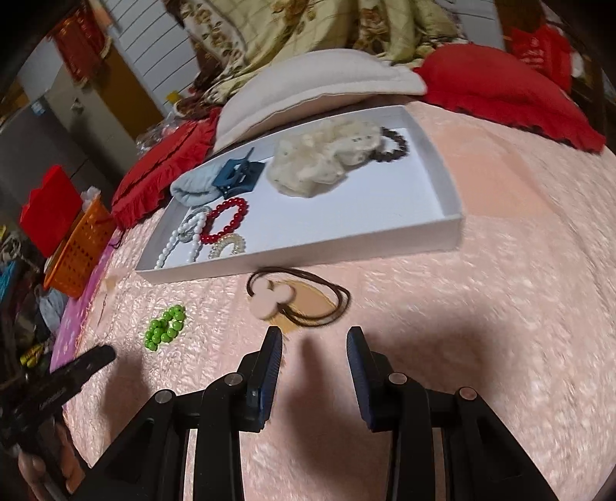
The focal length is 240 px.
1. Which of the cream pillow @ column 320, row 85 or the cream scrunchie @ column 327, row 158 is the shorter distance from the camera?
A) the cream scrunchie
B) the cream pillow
A
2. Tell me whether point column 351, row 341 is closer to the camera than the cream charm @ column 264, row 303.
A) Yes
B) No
A
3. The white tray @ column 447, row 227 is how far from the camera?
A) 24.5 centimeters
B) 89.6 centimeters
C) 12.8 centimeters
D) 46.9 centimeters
C
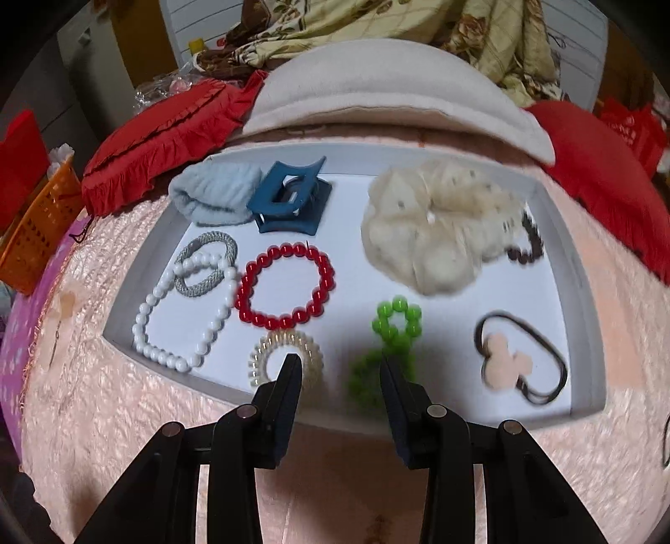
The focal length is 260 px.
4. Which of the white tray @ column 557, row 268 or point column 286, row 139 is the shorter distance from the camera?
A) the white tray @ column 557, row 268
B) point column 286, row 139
A
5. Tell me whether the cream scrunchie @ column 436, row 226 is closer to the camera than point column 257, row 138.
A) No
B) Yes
B
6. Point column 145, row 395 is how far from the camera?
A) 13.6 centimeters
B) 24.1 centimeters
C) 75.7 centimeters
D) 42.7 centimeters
A
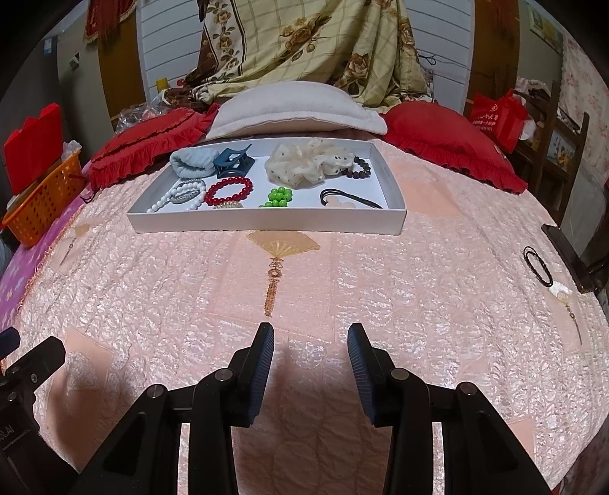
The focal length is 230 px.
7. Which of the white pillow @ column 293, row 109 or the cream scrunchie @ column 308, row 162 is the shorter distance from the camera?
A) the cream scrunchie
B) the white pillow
A
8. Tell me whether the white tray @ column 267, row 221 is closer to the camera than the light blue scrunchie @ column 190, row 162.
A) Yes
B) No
A
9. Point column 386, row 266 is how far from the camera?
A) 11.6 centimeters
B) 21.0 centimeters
B
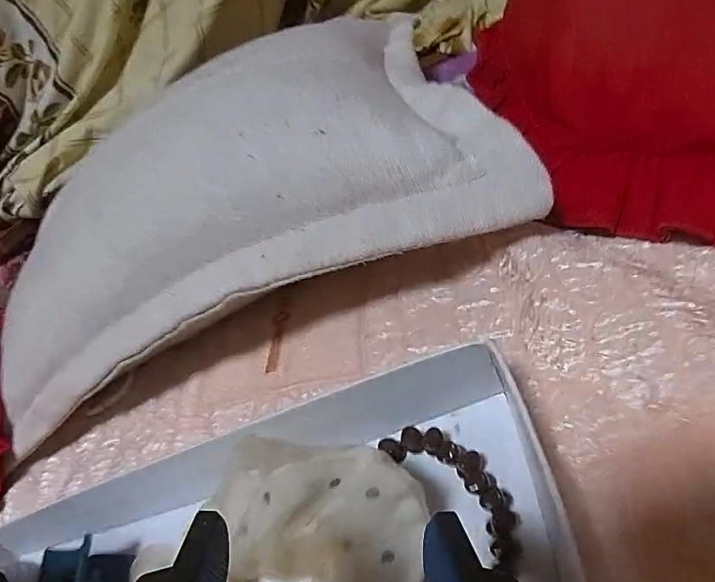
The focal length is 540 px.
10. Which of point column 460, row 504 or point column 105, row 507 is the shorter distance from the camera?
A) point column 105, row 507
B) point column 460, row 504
B
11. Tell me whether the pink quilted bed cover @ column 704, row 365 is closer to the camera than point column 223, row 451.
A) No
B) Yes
B
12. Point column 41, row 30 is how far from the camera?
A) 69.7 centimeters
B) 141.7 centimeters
A
